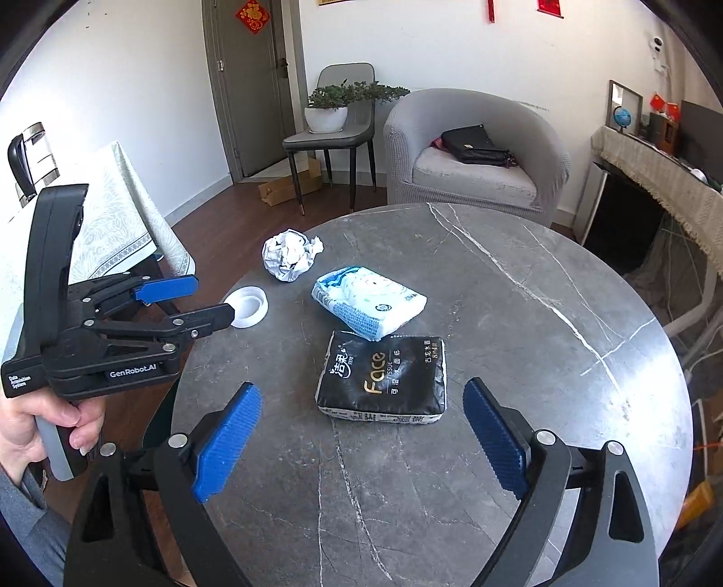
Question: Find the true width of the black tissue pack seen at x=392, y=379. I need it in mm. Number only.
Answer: 72

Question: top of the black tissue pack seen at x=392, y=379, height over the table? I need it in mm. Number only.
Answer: 24

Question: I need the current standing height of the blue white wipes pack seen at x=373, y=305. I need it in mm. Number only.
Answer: 31

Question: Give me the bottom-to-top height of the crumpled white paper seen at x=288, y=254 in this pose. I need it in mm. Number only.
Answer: 38

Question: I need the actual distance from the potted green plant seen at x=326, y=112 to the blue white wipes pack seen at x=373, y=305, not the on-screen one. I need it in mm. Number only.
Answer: 1307

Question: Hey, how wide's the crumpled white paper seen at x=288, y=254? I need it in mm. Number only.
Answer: 45

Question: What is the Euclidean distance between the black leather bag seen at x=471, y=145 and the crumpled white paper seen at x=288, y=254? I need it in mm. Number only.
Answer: 1120

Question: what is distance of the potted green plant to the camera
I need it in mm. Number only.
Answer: 1092

